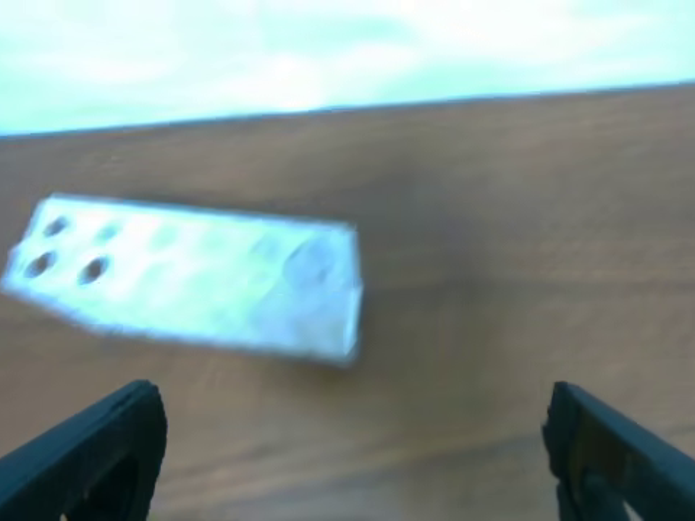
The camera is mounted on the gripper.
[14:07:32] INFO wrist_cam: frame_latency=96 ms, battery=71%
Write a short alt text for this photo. A blurry close-up from above of a pale, holed block on a brown wood-grain surface, with two dark gripper fingers at the bottom corners.
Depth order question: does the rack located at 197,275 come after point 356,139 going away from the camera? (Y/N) N
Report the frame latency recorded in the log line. The frame latency recorded is 96 ms.
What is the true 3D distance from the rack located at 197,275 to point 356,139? 7.6 inches
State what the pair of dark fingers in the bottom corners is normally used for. gripping and picking up objects
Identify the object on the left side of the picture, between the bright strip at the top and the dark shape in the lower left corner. It is a pale, whitish-blue block with round holes at one end, possibly a small plastic rack.
